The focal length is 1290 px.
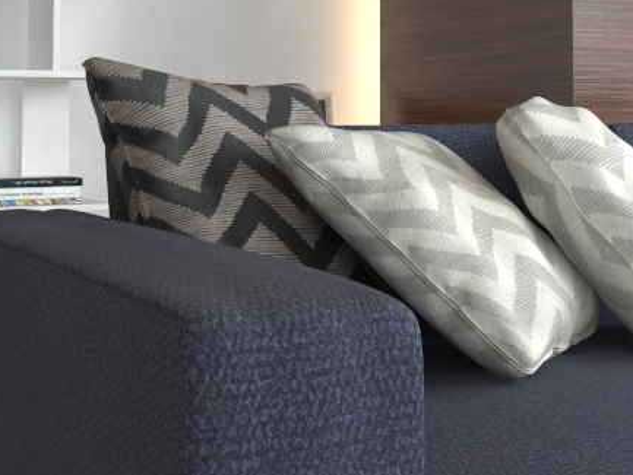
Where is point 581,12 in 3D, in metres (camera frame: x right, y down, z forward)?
(0.66, -0.56, 3.17)

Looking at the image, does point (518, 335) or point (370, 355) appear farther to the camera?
point (518, 335)

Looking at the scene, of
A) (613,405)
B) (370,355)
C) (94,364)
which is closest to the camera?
(370,355)

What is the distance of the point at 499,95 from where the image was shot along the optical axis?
3.49 m

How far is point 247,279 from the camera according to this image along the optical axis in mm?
967

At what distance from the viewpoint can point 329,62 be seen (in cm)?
416

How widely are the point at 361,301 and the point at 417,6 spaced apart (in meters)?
3.06

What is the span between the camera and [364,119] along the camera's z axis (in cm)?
424

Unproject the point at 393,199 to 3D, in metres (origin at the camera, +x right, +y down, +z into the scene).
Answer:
(0.09, -0.04, 1.51)

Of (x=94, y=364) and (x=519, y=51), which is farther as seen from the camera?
(x=519, y=51)

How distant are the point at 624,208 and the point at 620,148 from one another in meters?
0.10

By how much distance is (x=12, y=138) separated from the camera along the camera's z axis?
148 inches

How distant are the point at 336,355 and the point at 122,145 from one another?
699 millimetres

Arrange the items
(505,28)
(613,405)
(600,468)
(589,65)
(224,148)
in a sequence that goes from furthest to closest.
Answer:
(505,28)
(589,65)
(224,148)
(613,405)
(600,468)

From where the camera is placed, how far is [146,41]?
12.8 feet

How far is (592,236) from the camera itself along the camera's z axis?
163 cm

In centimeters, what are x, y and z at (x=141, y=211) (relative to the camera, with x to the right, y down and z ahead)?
(-20, -3, 150)

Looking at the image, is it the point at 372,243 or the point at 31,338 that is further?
the point at 372,243

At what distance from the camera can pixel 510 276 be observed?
1516 millimetres

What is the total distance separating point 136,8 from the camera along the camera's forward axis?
153 inches

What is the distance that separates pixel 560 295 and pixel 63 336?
664mm

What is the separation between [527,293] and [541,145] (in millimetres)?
220

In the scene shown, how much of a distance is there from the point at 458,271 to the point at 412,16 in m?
2.52
